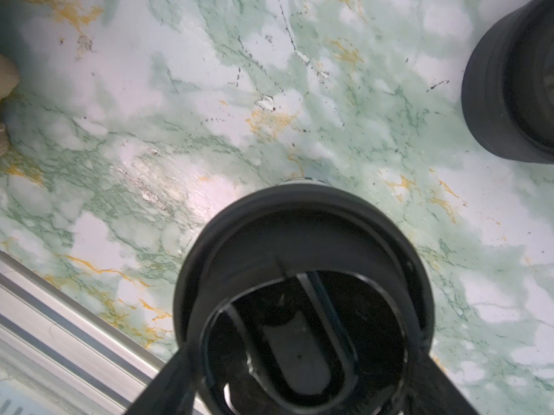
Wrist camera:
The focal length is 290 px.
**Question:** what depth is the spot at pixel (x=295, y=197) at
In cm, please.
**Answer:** 9.0 cm

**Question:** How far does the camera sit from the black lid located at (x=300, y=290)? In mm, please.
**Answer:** 79 mm

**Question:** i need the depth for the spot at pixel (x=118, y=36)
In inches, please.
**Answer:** 7.3 in

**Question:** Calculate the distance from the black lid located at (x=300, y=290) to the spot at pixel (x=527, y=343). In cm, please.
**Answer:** 24.4 cm

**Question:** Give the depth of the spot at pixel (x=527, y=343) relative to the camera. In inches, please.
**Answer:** 8.5 in

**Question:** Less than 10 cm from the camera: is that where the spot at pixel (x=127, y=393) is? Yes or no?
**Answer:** no

